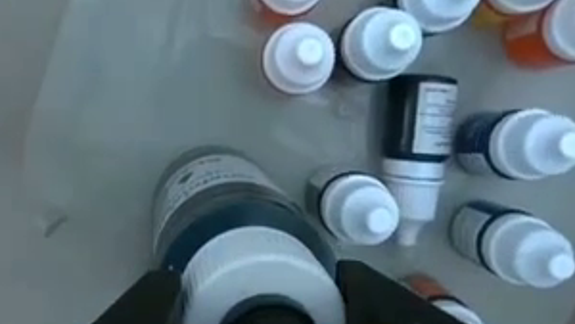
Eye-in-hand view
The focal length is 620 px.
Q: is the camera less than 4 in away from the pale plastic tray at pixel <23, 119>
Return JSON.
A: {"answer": false}
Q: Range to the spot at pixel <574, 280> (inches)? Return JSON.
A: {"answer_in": 8.3}
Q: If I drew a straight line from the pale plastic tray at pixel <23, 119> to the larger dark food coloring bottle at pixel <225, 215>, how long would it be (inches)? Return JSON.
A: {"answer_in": 3.9}
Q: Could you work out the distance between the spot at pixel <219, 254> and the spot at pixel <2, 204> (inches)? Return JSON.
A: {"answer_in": 4.0}
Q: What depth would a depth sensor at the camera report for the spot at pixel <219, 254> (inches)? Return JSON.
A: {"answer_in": 3.9}
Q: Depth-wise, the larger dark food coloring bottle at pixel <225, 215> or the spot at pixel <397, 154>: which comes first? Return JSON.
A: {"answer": "larger dark food coloring bottle at pixel <225, 215>"}
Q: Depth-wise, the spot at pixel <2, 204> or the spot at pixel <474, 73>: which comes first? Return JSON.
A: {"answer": "spot at pixel <2, 204>"}
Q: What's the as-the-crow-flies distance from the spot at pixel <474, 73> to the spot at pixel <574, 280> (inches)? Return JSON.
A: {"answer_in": 2.9}
